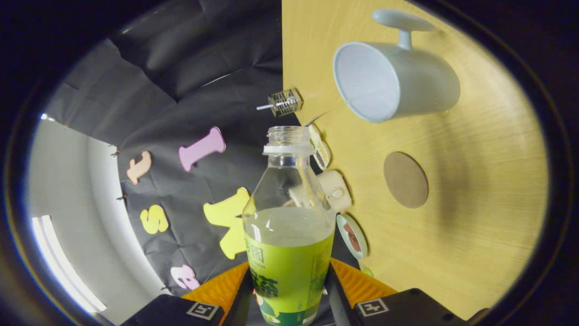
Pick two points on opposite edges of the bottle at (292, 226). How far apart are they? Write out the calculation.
True size ≈ 5.3 cm
Edges: (245, 233), (333, 221)
Size in pixels = √((333 − 245)² + (233 − 221)²) = 89 px
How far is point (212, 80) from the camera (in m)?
0.767
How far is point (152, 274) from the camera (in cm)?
89.1
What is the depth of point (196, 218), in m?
0.857
